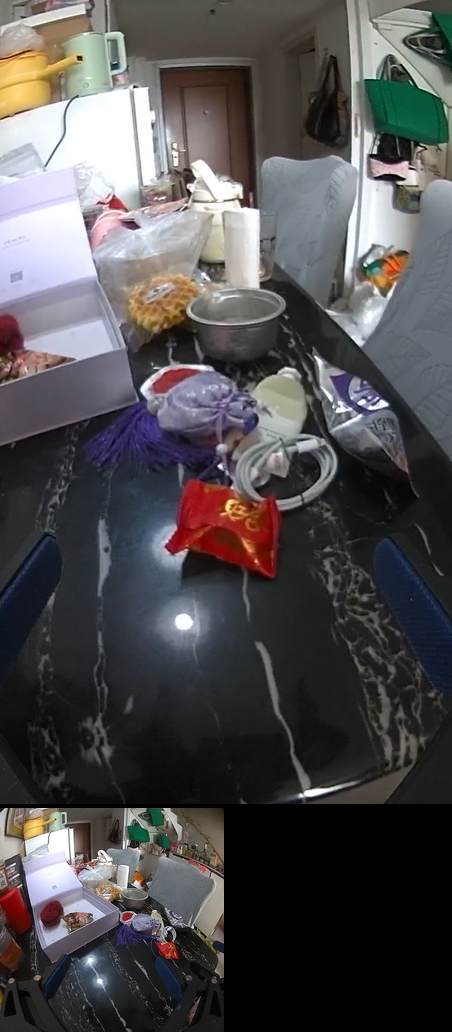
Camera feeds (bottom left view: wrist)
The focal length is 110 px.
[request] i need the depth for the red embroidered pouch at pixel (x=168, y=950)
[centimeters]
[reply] 21.7 cm
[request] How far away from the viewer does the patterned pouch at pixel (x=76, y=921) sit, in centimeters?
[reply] 27.4 cm
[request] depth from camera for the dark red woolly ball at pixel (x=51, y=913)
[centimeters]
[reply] 28.8 cm
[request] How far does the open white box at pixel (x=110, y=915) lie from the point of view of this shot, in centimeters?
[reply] 27.8 cm
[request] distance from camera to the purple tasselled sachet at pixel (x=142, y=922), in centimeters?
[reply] 27.7 cm
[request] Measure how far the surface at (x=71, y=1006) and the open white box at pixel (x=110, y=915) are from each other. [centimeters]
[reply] 23.7 cm
